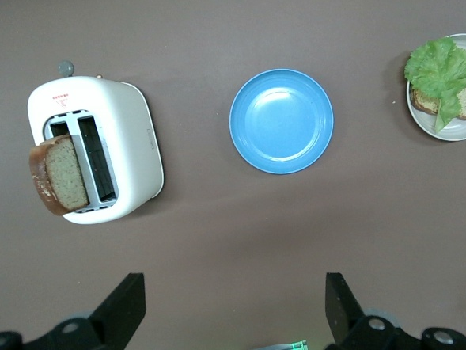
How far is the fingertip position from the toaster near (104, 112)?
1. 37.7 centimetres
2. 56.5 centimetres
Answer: 1
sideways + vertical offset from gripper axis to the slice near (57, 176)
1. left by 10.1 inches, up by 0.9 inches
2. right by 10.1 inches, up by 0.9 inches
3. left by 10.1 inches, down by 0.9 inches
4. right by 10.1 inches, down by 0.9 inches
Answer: 1
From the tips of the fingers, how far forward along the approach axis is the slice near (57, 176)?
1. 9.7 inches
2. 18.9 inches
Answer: 1
